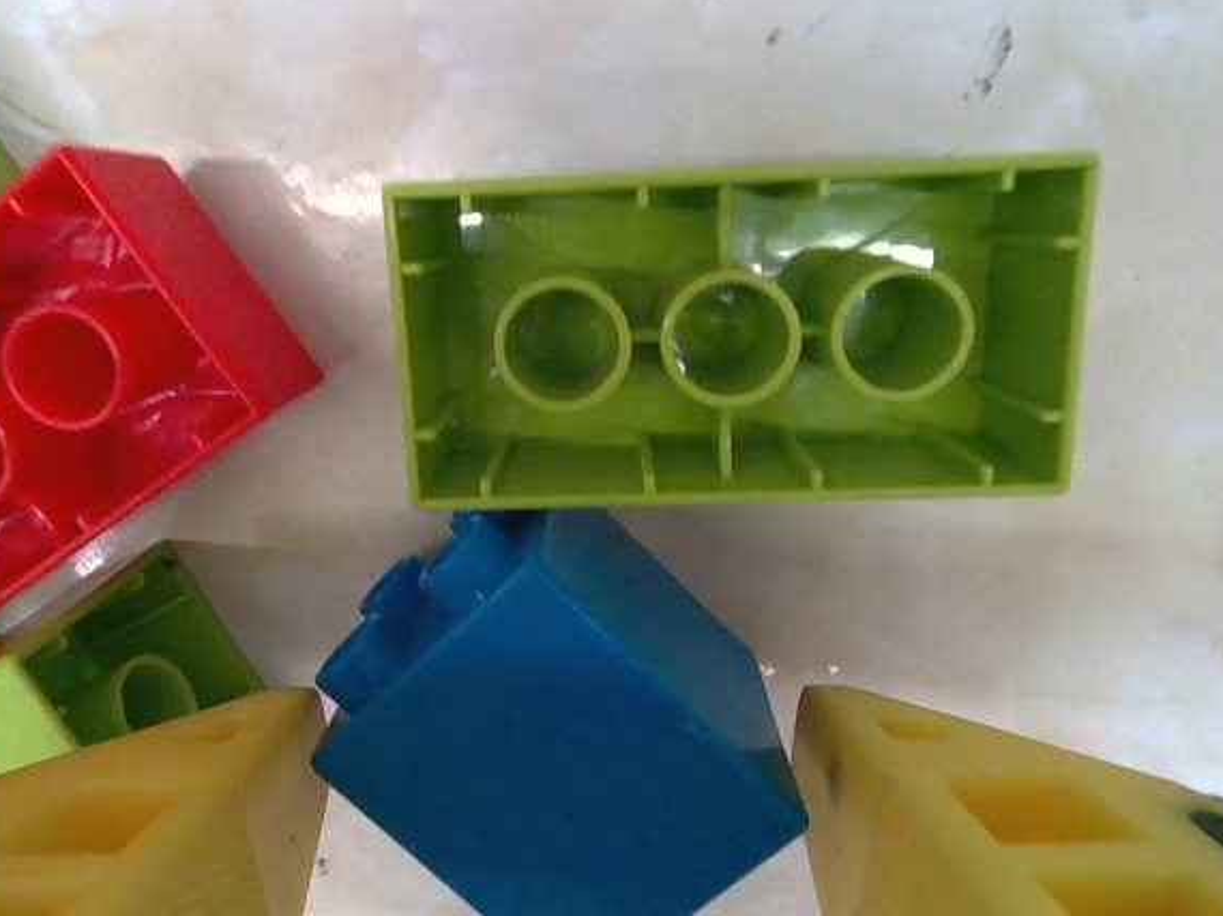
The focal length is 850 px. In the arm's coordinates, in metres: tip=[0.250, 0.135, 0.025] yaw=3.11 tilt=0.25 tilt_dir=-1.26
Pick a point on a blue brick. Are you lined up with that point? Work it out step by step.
Blue brick: pixel (556, 713)
Spot straight below the gripper: (561, 729)
Error right in the picture ≈ 0.001 m
Error up in the picture ≈ 0.009 m
Picture right, in the arm's axes = (cos(yaw), sin(yaw)) = (cos(3.11), sin(3.11)) = (-1.000, 0.032)
Picture up, in the arm's axes = (-sin(yaw), cos(yaw)) = (-0.032, -1.000)
Move = error right × picture right + error up × picture up = 0.001 × (-1.000, 0.032) + 0.009 × (-0.032, -1.000) = (-0.001, -0.009) m
Target = tip + move = (0.250, 0.135) + (-0.001, -0.009) = (0.249, 0.126) m
Distance to move = √((-0.001)² + (-0.009)²) = 0.009 m
Lined up (within 0.02 m)? 0.009 < 0.02, so yes
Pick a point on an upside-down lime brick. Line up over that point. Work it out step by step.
Upside-down lime brick: pixel (739, 337)
Spot straight below the gripper: (561, 729)
Error right in the picture ≈ 0.020 m
Error up in the picture ≈ 0.042 m
Picture right, in the arm's axes = (cos(yaw), sin(yaw)) = (cos(3.11), sin(3.11)) = (-1.000, 0.032)
Picture up, in the arm's axes = (-sin(yaw), cos(yaw)) = (-0.032, -1.000)
Move = error right × picture right + error up × picture up = 0.020 × (-1.000, 0.032) + 0.042 × (-0.032, -1.000) = (-0.021, -0.041) m
Target = tip + move = (0.250, 0.135) + (-0.021, -0.041) = (0.229, 0.094) m
Distance to move = √((-0.021)² + (-0.041)²) = 0.046 m
Lined up to begin with (within 0.02 m)? 0.046 ≥ 0.02, so no
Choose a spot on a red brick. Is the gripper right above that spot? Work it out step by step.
Red brick: pixel (43, 402)
Spot straight below the gripper: (561, 729)
Error right in the picture ≈ -0.053 m
Error up in the picture ≈ 0.036 m
Picture right, in the arm's axes = (cos(yaw), sin(yaw)) = (cos(3.11), sin(3.11)) = (-1.000, 0.032)
Picture up, in the arm's axes = (-sin(yaw), cos(yaw)) = (-0.032, -1.000)
Move = error right × picture right + error up × picture up = -0.053 × (-1.000, 0.032) + 0.036 × (-0.032, -1.000) = (0.052, -0.038) m
Target = tip + move = (0.250, 0.135) + (0.052, -0.038) = (0.302, 0.097) m
Distance to move = √(0.052² + (-0.038)²) = 0.064 m
Lined up (within 0.02 m)? 0.064 ≥ 0.02, so no
